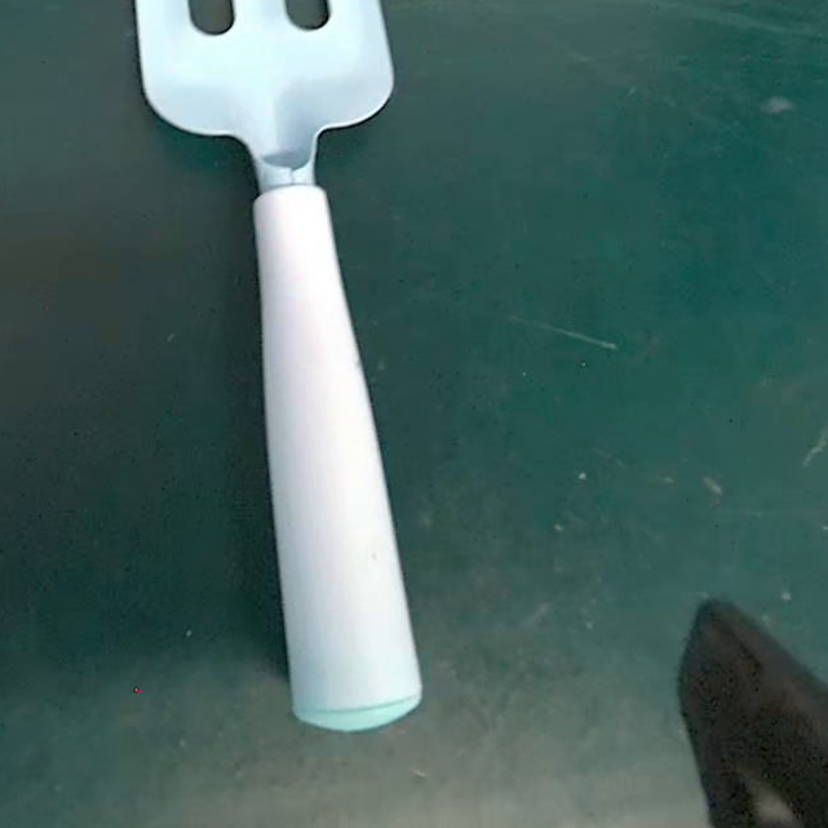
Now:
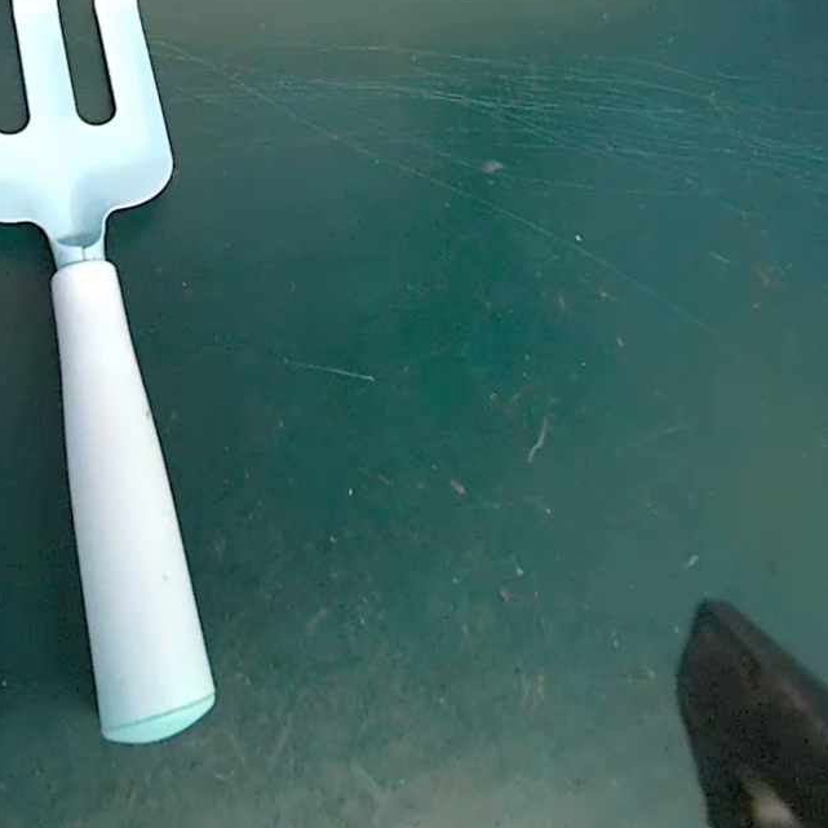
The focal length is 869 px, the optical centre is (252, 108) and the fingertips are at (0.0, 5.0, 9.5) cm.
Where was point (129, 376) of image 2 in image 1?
[337, 318]
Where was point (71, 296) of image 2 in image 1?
[275, 222]
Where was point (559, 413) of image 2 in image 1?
out of view
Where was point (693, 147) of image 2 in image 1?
out of view
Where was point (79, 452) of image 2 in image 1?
[278, 400]
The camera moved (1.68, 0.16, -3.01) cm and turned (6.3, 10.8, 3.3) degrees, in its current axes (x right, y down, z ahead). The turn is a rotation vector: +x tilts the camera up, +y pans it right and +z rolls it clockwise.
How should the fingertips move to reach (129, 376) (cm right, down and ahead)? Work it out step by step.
In image 1: (337, 318)
Lens distortion: small
With the camera's turn undone = (337, 318) rotated by (-6.3, -10.8, -3.3) degrees = (188, 421)
Disparity in x = 188 − 129 = 59 px
Pixels from centre = 188 − 252 = -64 px
Depth = (focal length × move right − pixels from centre × move ahead) ÷ disparity = (869 × 1.68 − (-64) × (-3.01)) ÷ 59 = (1459.92 − 192.64) ÷ 59 = 1267.28 ÷ 59 = 21.5 cm
Right of the camera ≈ -3.0 cm
Down from the camera ≈ 6.2 cm
From the fingertips = (right, down, depth) − fingertips = (-3.0, 6.2, 21.5) − (0.0, 5.0, 9.5) = (-3.0, 1.2, 12.0) cm
Between the fingers? no
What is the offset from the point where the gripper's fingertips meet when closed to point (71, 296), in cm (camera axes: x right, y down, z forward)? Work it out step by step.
In image 1: (275, 222)
Lens distortion: small
With the camera's turn undone = (275, 222) rotated by (-6.3, -10.8, -3.3) degrees = (118, 327)
Disparity in x = 118 − 71 = 47 px
Pixels from centre = 118 − 252 = -134 px
Depth = (focal length × move right − pixels from centre × move ahead) ÷ disparity = (869 × 1.68 − (-134) × (-3.01)) ÷ 47 = (1459.92 − 403.34) ÷ 47 = 1056.58 ÷ 47 = 22.5 cm
Right of the camera ≈ -4.7 cm
Down from the camera ≈ 4.6 cm
From the fingertips = (right, down, depth) − fingertips = (-4.7, 4.6, 22.5) − (0.0, 5.0, 9.5) = (-4.7, -0.4, 13.0) cm
Between the fingers? no
